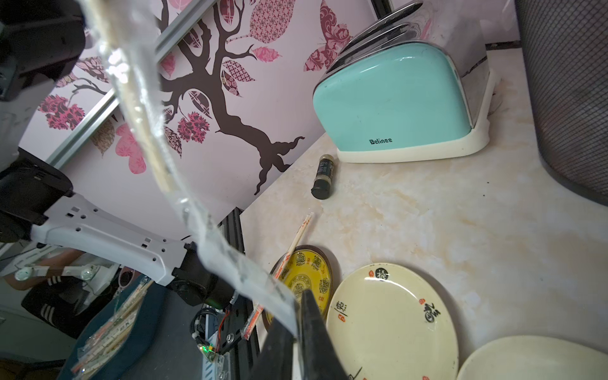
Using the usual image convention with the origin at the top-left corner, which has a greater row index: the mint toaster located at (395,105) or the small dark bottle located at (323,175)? The small dark bottle
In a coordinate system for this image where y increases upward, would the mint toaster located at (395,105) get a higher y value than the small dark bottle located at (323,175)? Yes
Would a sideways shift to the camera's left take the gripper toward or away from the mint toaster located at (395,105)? Away from
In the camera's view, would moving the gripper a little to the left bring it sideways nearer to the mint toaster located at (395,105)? No
